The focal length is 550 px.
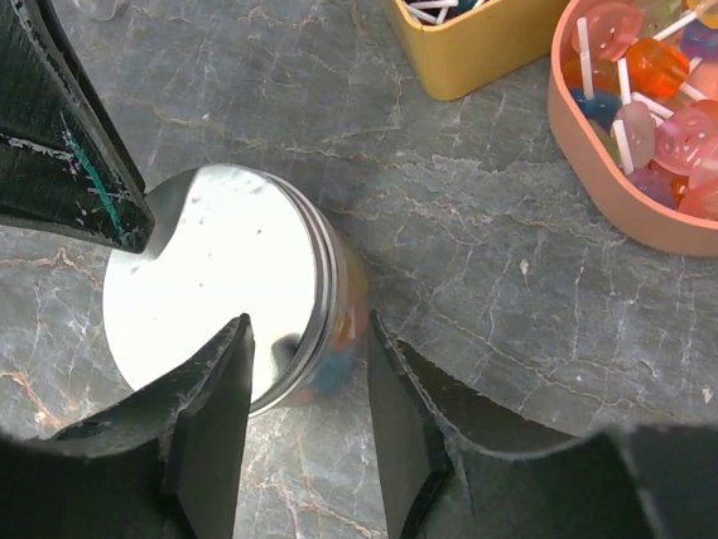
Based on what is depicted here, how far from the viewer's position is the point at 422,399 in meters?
0.088

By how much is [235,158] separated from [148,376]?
128 millimetres

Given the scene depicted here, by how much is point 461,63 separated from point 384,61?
0.162ft

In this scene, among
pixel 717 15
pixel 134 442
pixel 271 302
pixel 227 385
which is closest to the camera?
pixel 134 442

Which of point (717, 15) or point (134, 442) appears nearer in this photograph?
point (134, 442)

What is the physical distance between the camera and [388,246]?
9.15 inches

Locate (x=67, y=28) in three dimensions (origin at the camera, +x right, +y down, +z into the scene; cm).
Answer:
(-17.4, -14.4, 31.0)

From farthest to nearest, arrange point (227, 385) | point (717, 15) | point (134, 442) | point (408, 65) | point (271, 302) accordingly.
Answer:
point (408, 65) → point (717, 15) → point (271, 302) → point (227, 385) → point (134, 442)

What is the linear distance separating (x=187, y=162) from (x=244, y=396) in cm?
18.3

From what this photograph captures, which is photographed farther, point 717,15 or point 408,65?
point 408,65

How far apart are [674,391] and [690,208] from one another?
6.4cm

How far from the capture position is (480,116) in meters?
0.235

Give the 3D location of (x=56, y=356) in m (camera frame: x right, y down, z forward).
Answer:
(-0.152, 0.044, 0.261)

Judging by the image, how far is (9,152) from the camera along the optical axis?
14.4 cm

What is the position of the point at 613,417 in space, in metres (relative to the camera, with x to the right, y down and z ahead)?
(0.089, 0.052, 0.199)

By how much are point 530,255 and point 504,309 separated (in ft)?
0.078

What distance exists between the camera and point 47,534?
3.8 cm

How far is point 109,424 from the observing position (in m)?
0.074

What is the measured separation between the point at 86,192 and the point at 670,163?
187 mm

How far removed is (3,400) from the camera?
0.263m

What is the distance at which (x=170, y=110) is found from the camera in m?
0.277

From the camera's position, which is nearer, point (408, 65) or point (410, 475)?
point (410, 475)

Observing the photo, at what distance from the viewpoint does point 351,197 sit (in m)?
0.241
